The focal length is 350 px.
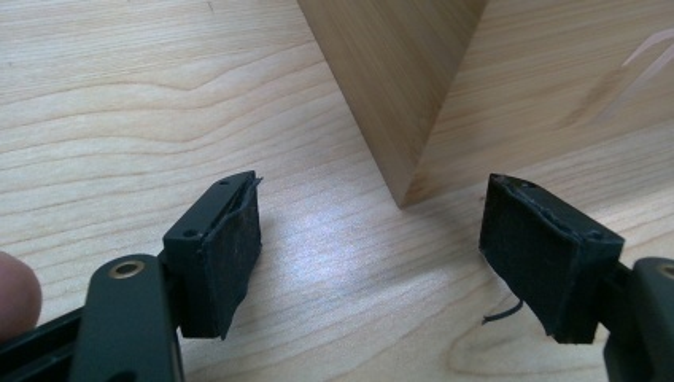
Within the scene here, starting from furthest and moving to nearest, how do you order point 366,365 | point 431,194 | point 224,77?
point 224,77
point 431,194
point 366,365

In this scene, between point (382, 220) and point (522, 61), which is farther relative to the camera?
point (382, 220)

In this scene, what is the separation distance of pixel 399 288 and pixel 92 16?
0.171m

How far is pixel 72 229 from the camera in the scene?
10.5cm

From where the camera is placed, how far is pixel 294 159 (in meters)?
0.119

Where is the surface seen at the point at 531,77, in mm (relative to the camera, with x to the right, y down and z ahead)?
(44, -26, 78)

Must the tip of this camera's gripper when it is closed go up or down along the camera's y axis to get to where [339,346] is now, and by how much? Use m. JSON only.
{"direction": "down", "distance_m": 0.034}

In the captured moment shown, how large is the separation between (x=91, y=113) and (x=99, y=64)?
0.084 feet

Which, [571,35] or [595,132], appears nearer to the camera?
[571,35]

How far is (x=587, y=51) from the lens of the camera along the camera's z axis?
7.6cm

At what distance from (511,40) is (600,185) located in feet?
0.272

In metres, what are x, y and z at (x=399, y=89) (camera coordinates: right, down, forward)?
(0.015, -0.024, 0.080)

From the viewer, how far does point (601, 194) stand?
11.6 cm

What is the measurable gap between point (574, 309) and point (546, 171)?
6.9cm

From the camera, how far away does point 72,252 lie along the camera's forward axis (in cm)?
10.2

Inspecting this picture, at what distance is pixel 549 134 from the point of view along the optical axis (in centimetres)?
10.6

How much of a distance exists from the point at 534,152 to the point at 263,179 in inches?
3.57

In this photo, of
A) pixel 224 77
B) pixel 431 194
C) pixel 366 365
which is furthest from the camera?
pixel 224 77

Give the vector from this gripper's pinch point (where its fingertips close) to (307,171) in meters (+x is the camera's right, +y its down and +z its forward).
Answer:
(-0.020, -0.014, 0.004)

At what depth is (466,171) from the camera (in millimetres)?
107

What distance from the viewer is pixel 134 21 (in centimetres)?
14.9

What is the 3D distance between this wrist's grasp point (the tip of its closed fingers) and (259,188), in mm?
36

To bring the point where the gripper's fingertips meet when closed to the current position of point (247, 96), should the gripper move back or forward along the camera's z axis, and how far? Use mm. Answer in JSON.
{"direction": "forward", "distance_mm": 18}

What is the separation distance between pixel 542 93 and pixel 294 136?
0.077m

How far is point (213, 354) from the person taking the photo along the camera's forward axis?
0.298 feet

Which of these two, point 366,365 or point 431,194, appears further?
point 431,194

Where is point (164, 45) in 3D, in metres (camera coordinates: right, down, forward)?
(-0.072, -0.061, 0.143)
